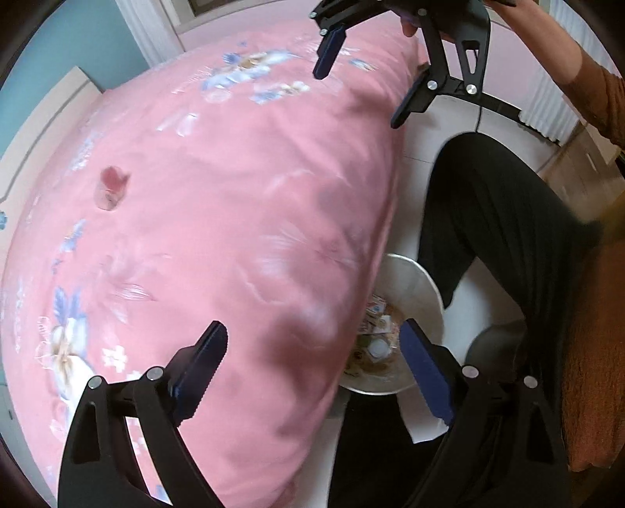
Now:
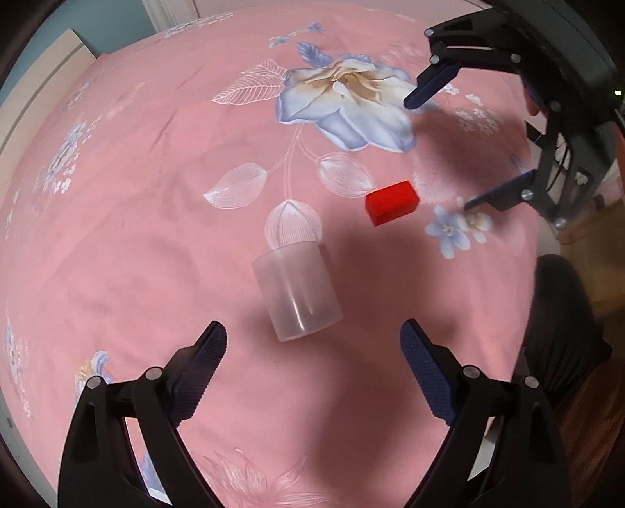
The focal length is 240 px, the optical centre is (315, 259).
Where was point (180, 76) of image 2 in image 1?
[159, 88]
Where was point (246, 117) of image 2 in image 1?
[185, 94]
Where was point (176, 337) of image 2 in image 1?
[124, 186]
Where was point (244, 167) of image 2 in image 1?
[177, 111]
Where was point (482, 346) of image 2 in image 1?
[286, 135]
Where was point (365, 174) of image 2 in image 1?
[228, 93]
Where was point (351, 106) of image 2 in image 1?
[237, 72]
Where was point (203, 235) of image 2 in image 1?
[151, 141]
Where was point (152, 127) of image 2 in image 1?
[139, 114]
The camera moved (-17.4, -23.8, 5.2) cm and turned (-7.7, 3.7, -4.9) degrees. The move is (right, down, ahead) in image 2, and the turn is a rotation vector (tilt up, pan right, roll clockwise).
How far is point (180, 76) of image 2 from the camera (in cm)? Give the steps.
Same point in image 1: (159, 88)
Lens distortion: too large to triangulate
Estimated depth: about 28.1 cm
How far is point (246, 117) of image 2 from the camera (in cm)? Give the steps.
Same point in image 1: (185, 94)
Lens distortion: too large to triangulate
Estimated depth: about 22.7 cm
